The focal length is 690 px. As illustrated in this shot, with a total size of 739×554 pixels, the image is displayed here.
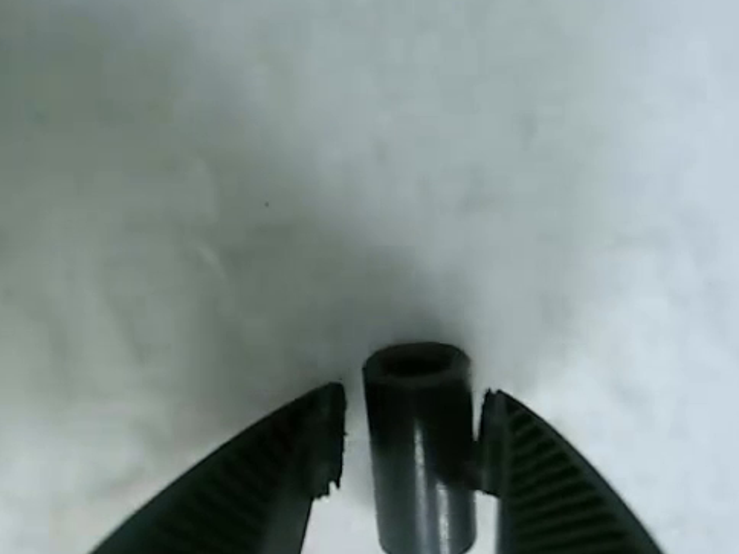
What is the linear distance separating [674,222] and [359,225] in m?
0.065

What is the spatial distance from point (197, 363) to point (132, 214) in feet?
0.088

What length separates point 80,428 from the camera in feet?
0.372

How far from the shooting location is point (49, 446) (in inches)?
4.44

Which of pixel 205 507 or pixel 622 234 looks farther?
pixel 622 234

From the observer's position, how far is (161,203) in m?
0.108

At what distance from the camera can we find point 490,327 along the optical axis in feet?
0.426

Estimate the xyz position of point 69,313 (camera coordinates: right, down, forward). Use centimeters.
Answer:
(-4.7, 0.6, 10.8)

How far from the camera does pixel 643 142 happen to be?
0.130 meters

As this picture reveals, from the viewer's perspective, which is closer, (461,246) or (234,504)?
(234,504)

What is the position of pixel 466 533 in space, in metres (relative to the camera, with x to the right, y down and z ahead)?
(0.017, 0.045, 0.120)

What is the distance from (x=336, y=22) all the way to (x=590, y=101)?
1.89 inches

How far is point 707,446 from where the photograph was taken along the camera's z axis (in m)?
0.153

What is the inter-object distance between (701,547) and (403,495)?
90 millimetres

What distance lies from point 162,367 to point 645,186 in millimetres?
95

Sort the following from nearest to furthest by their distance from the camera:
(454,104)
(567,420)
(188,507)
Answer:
(188,507), (454,104), (567,420)

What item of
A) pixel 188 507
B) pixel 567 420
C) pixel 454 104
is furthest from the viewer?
pixel 567 420

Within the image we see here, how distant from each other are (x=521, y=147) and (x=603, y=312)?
0.128 ft

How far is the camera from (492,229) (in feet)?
0.410

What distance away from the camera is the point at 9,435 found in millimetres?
111

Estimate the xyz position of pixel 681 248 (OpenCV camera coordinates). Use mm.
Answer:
(63, -6, 138)

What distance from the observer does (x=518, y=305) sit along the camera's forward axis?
0.131m

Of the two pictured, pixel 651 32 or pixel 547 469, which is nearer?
pixel 547 469
